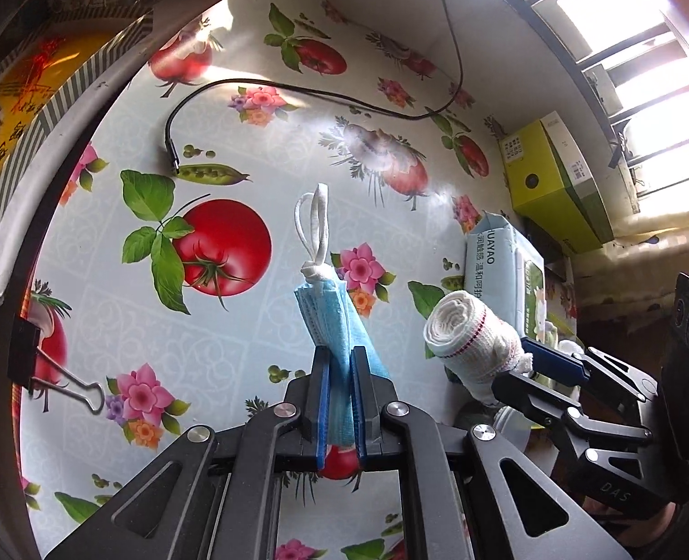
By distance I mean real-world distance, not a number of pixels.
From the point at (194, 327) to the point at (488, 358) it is 17 centimetres.
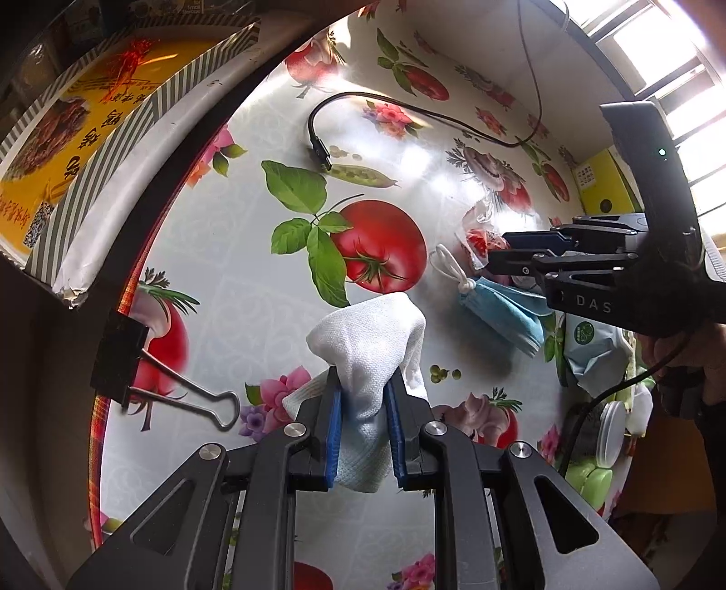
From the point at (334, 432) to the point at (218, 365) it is 9 centimetres.
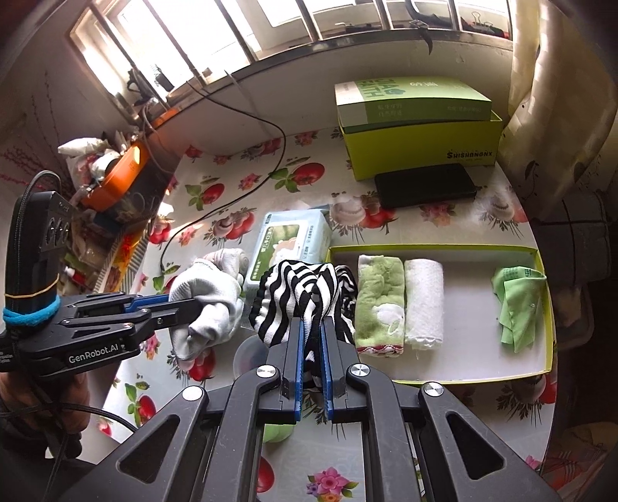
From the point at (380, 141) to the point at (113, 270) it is 82 centimetres.
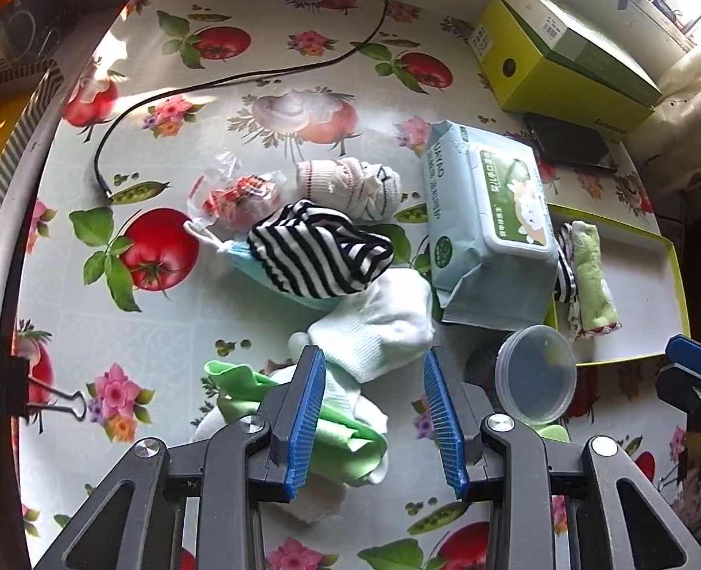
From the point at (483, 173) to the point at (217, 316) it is 22 centimetres.
